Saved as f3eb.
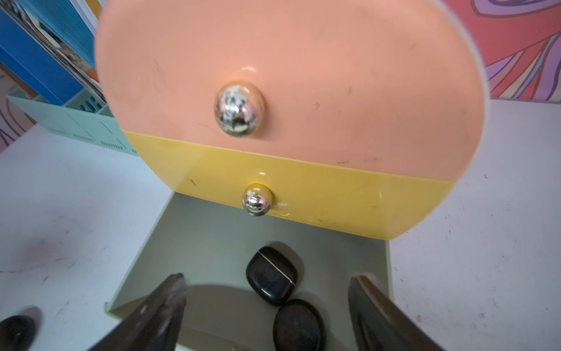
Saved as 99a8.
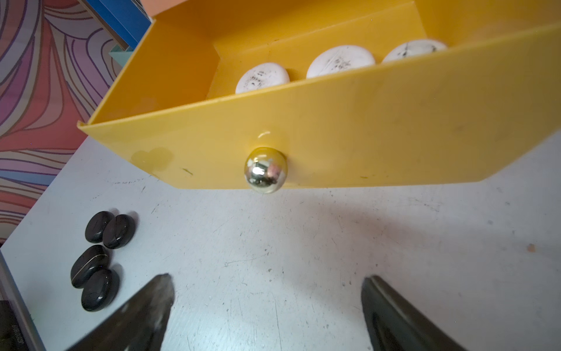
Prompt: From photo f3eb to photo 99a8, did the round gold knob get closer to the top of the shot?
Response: no

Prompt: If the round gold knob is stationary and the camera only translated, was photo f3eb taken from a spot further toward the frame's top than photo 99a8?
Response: no

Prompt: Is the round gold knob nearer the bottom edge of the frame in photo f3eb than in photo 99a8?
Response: no

